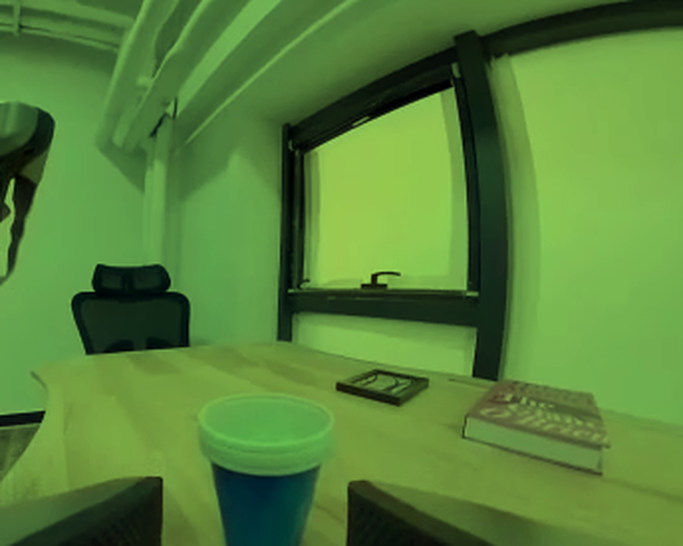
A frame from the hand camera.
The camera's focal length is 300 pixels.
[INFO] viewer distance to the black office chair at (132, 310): 1.04 meters
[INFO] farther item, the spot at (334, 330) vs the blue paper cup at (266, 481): The spot at (334, 330)
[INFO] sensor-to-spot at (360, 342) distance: 1.24 meters
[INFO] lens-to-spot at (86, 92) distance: 1.63 meters
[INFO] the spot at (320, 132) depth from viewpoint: 1.42 meters
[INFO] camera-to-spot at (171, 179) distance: 1.79 meters
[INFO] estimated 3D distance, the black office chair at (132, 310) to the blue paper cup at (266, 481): 1.25 meters
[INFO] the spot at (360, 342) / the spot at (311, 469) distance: 1.14 meters
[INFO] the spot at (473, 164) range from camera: 0.96 meters
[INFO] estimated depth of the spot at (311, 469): 0.12 meters
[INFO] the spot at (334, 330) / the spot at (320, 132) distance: 0.93 meters
